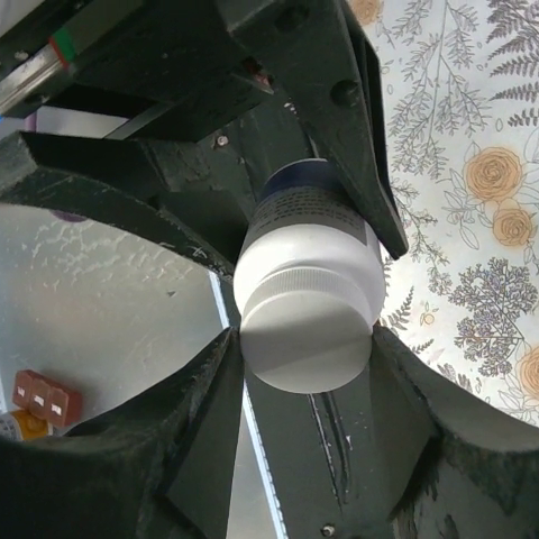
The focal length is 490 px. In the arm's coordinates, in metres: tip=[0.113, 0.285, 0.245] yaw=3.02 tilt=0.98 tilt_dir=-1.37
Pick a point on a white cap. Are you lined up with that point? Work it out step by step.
White cap: pixel (305, 313)
Going straight down, the gripper lands at: (306, 334)
Error right in the picture ~ 0.006 m
Error up in the picture ~ 0.007 m
Picture right, in the arm's axes = (cos(yaw), sin(yaw)) = (cos(3.02), sin(3.02)) = (-0.993, 0.121)
Picture up, in the arm's axes = (-sin(yaw), cos(yaw)) = (-0.121, -0.993)
Move = error right * picture right + error up * picture up = 0.006 * (-0.993, 0.121) + 0.007 * (-0.121, -0.993) = (-0.007, -0.006) m
Target = tip + move = (0.113, 0.285) + (-0.007, -0.006) = (0.106, 0.279) m
Length of the move = sqrt((-0.007)**2 + (-0.006)**2) = 0.009 m
Lined up (within 0.02 m)? 0.009 < 0.02, so yes
